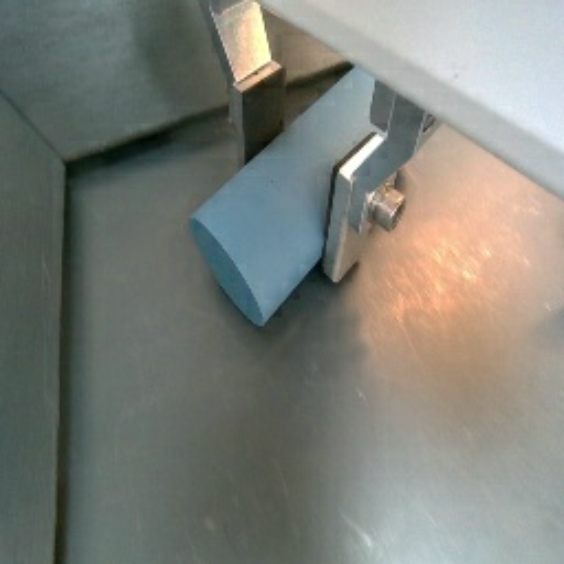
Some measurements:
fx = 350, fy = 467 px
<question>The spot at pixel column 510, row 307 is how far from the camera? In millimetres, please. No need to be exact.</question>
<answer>133</answer>
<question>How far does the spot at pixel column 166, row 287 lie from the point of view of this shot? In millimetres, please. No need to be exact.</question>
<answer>146</answer>
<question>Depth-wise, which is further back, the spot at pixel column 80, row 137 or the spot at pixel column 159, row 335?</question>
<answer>spot at pixel column 80, row 137</answer>
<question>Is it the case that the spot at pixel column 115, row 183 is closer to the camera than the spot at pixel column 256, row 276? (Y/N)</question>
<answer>N</answer>
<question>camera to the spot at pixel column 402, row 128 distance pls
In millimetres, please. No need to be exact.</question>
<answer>101</answer>
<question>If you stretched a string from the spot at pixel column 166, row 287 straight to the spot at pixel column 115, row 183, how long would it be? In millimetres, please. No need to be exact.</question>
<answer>62</answer>
